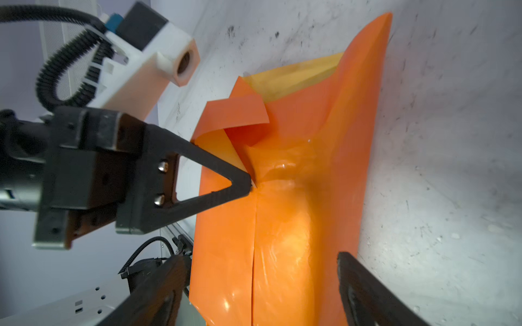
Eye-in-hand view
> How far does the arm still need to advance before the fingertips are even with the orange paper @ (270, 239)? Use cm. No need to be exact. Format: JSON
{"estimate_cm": 4}
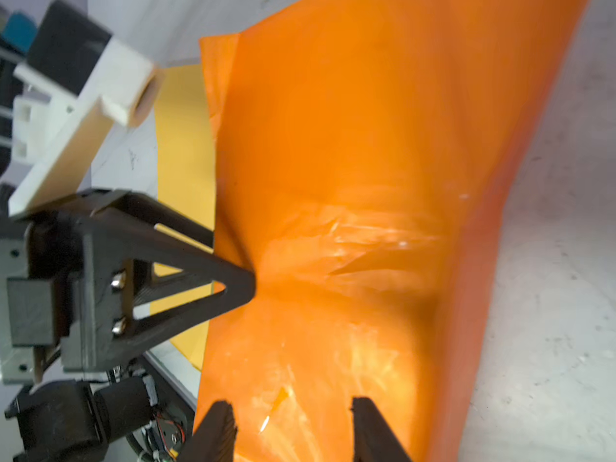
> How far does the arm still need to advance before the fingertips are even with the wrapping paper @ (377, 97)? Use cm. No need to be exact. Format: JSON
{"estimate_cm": 6}
